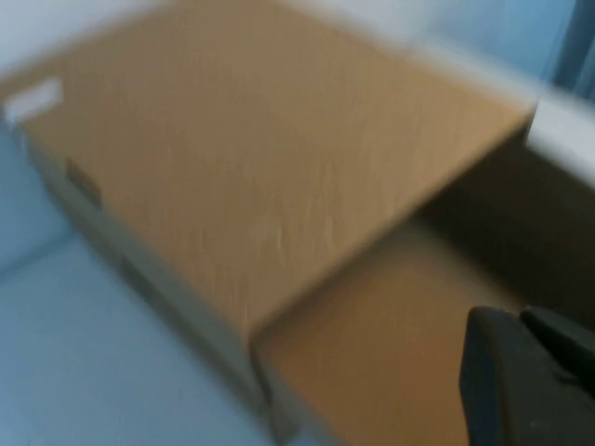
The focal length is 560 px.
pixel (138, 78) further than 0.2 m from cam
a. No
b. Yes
b.
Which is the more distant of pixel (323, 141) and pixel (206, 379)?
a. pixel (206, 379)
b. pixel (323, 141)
a.
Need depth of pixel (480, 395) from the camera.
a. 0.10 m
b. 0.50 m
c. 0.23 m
a.
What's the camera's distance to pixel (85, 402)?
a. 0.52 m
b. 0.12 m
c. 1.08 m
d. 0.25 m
a.
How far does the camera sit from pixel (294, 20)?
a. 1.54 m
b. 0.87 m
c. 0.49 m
c.
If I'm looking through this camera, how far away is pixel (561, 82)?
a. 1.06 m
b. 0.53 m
a.
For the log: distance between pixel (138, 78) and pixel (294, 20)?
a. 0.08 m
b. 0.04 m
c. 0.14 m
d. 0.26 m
c.
